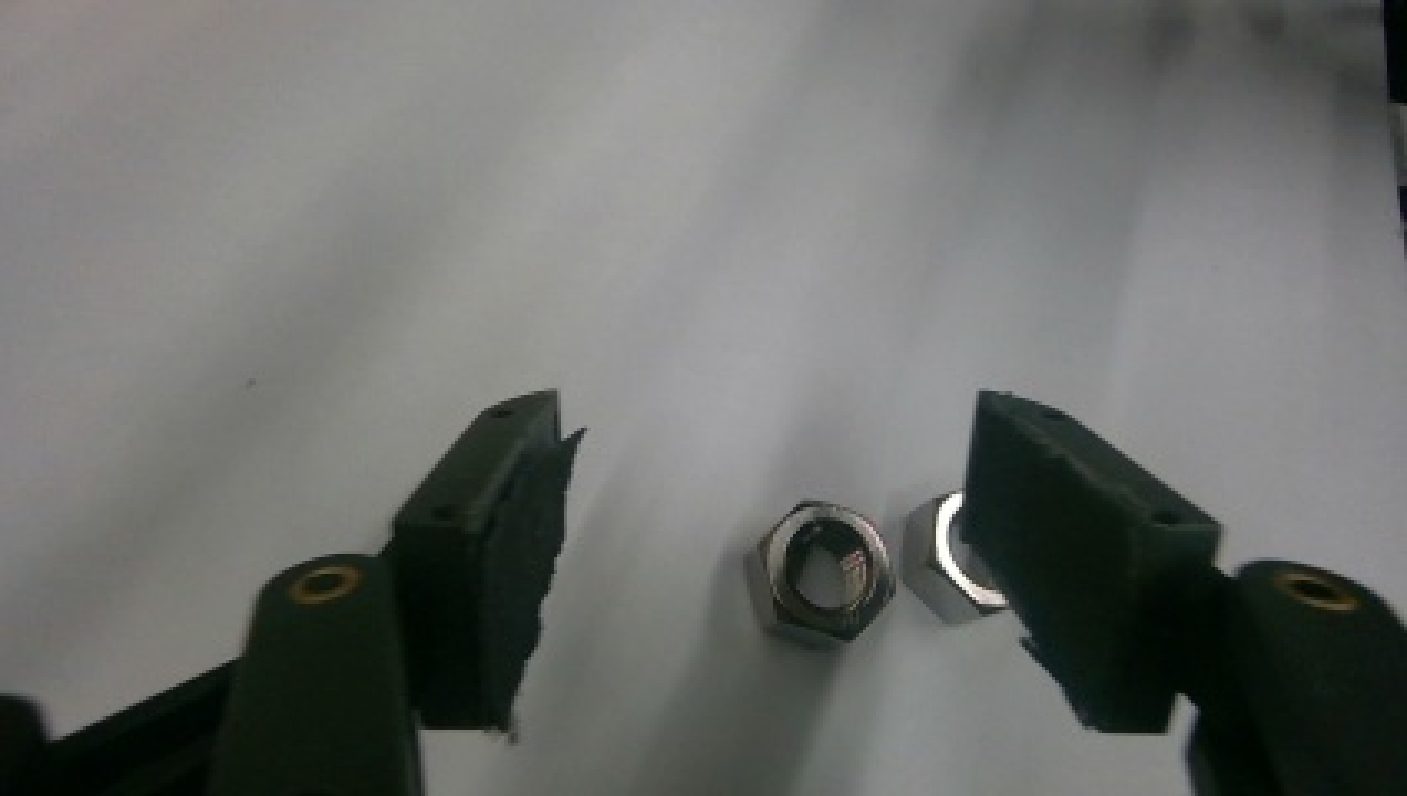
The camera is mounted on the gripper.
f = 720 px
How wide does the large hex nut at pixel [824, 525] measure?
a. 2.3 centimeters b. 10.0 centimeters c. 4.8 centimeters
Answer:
a
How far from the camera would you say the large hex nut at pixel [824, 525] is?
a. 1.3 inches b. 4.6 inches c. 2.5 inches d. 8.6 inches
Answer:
b
